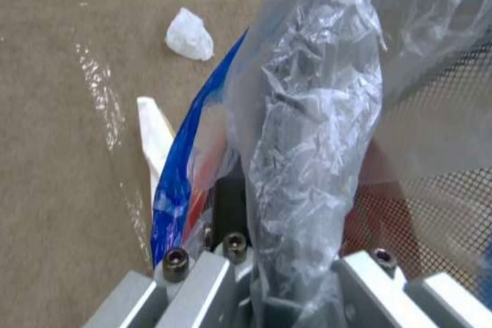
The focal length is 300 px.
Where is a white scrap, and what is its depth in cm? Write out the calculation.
Location: (188, 39)
Edges: (171, 24), (212, 51)
Size in pixels = √((212 - 171)² + (51 - 24)²) = 49 px
True size ≈ 9.6 cm
Depth = focal length × true size / size in pixels = 300 × 9.6 / 49 = 58.8 cm
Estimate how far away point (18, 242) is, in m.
0.386
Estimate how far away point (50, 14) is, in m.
0.510
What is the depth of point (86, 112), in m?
0.480
